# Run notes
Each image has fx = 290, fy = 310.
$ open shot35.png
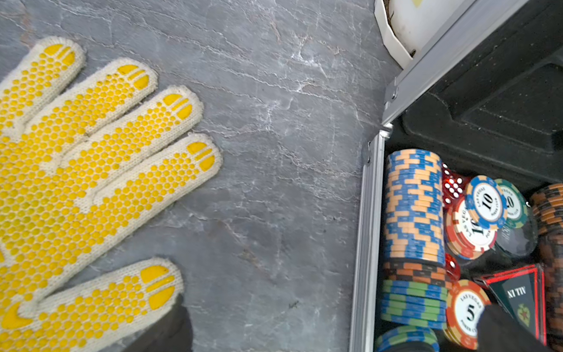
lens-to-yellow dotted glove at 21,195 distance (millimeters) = 181
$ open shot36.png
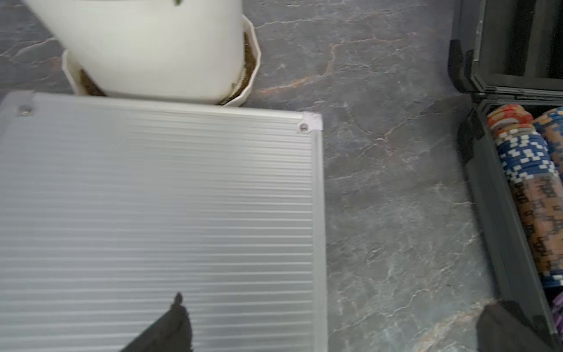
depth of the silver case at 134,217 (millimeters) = 187
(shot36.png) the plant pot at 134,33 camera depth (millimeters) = 187
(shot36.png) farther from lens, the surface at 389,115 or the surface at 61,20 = surface at 389,115
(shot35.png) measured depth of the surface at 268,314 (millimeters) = 190
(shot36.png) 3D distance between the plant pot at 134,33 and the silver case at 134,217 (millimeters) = 103
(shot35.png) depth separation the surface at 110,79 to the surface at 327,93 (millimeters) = 42
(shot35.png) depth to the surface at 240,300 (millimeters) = 190
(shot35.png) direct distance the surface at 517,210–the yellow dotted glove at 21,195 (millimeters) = 331
